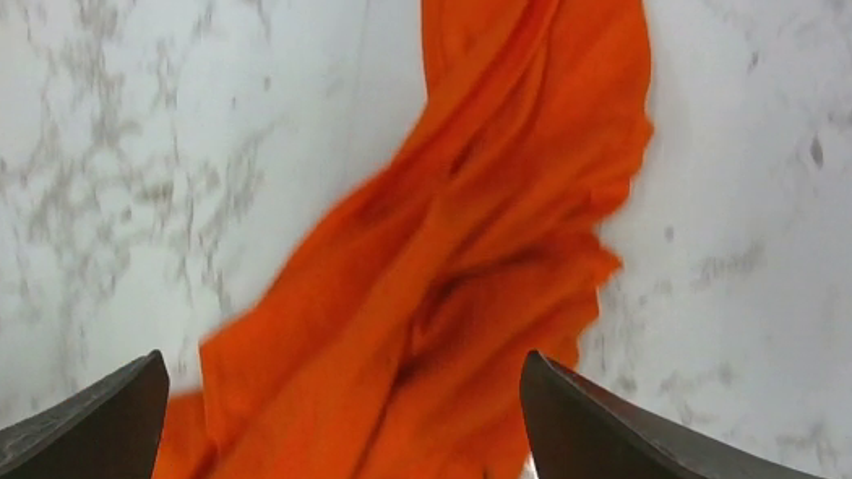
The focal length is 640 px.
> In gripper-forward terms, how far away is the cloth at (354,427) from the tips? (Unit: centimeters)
Still 5 centimeters.
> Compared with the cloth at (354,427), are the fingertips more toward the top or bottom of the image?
The fingertips are closer to the top edge than the cloth at (354,427).
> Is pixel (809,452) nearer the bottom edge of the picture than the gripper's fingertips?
Yes.
